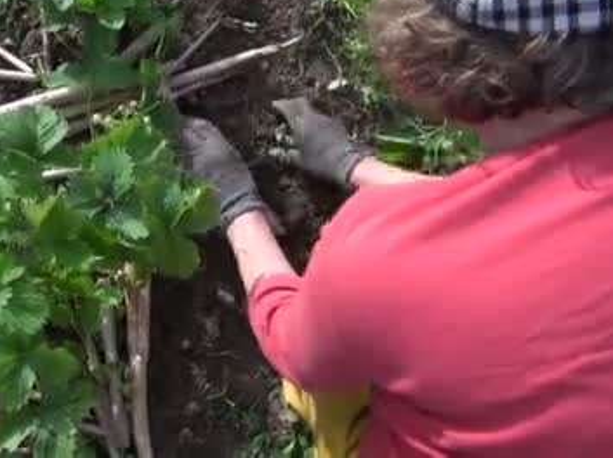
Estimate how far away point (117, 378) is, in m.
2.387
